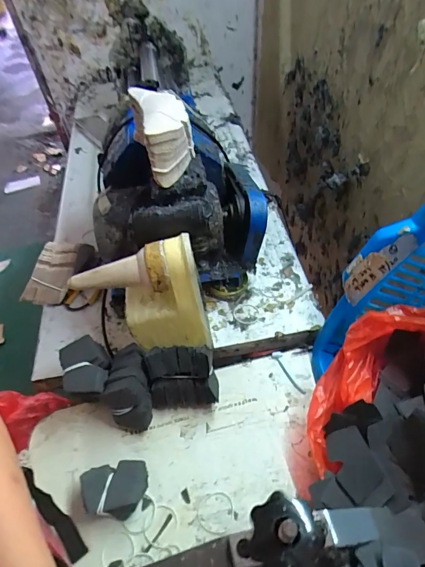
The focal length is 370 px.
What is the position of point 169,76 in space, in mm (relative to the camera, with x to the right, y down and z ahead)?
(-143, -684, 1233)

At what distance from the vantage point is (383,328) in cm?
51.0

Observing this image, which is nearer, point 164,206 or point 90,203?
point 164,206

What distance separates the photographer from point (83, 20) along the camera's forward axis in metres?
1.400

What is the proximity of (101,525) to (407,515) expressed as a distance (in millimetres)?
379

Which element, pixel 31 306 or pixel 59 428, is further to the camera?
pixel 31 306

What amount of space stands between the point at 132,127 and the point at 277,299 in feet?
1.332

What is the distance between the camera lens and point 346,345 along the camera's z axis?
1.713ft

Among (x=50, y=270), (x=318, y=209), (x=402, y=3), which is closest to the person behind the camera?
(x=50, y=270)

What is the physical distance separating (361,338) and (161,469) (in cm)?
34.3

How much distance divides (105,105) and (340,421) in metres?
1.306

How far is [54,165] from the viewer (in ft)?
8.087

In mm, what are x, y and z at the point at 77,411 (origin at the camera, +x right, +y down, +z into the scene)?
(-218, 208, 605)

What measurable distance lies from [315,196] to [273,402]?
30.59 inches

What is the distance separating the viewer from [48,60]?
1446 millimetres

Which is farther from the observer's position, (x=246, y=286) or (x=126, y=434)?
(x=246, y=286)

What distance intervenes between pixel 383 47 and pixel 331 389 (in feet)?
2.620

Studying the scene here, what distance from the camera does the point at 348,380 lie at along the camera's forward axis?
0.521m

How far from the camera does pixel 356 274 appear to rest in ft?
1.807

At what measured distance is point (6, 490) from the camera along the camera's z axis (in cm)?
28.6

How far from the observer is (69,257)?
713 mm

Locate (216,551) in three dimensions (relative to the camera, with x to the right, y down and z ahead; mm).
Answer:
(3, 186, 259)

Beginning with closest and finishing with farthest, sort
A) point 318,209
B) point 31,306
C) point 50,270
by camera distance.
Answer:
point 50,270
point 318,209
point 31,306
